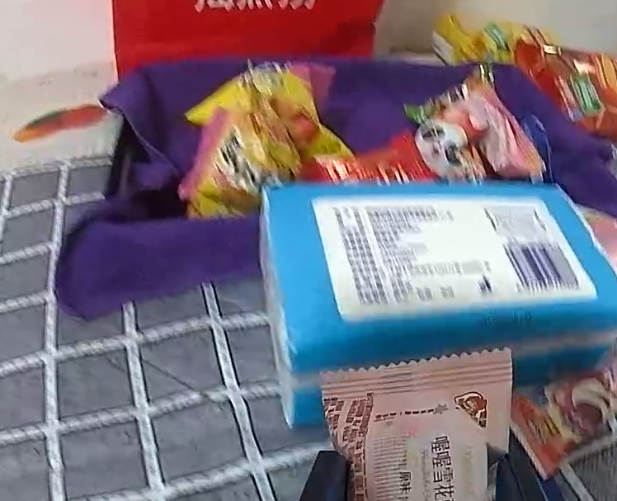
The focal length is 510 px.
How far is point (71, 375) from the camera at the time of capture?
21.0 cm

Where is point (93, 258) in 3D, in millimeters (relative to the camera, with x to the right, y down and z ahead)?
(-104, 0, 229)

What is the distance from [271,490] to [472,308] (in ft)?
0.338

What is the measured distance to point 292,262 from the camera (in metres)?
0.188

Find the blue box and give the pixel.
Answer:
(443, 268)

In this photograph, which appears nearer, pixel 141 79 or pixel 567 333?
pixel 567 333

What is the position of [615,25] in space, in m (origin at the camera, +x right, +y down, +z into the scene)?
(0.420, -0.355, 0.591)

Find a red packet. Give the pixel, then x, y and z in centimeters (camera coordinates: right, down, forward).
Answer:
(604,404), at (12.8, 6.5, 18.4)

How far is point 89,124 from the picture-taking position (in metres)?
0.376

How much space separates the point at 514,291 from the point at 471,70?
303 mm

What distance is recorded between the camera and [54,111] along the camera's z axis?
396 millimetres

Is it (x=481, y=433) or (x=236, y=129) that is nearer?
(x=481, y=433)

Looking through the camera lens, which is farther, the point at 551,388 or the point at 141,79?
the point at 141,79

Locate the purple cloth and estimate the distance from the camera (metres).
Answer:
(158,252), 0.233 metres

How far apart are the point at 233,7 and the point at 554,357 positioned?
0.345 meters

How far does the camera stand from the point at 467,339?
7.11 inches

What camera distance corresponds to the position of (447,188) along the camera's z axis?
0.756ft

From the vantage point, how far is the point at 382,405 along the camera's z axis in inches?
4.50

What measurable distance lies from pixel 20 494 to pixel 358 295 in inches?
6.35

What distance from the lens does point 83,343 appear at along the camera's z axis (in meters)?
0.223

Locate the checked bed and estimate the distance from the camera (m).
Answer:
[43, 441], 0.184 m
